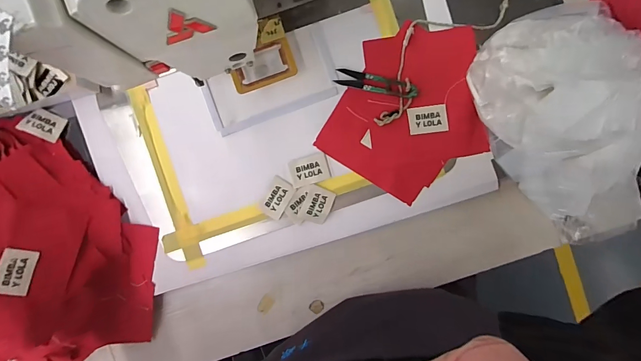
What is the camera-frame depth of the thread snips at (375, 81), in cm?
43.4
